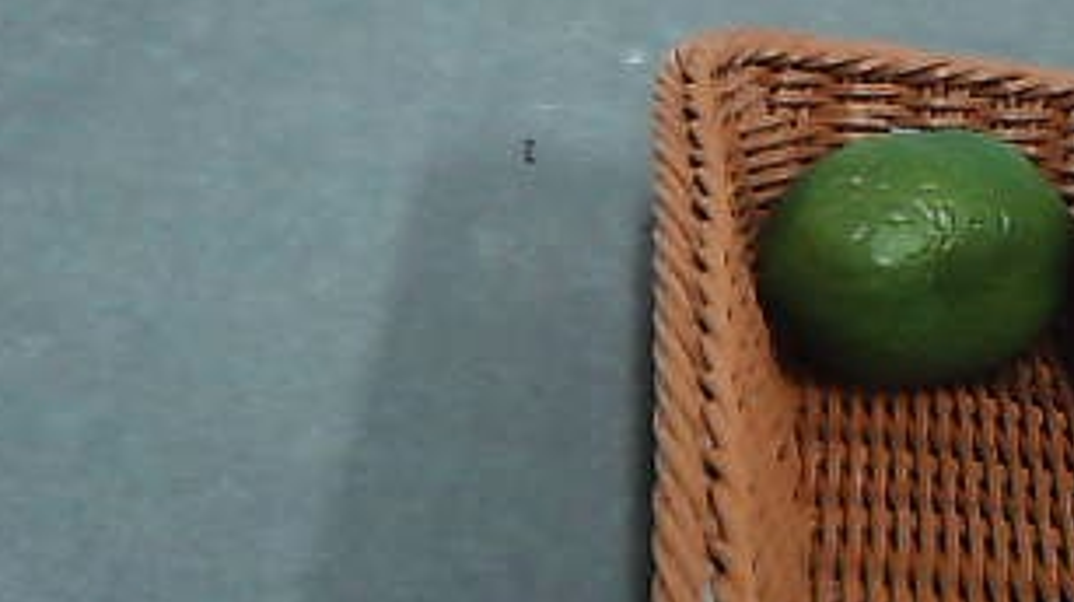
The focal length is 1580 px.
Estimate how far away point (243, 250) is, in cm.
39.9
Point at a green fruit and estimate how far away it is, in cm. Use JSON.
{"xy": [918, 246], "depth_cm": 33.9}
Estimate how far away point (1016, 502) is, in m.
0.343
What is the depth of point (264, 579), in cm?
30.2
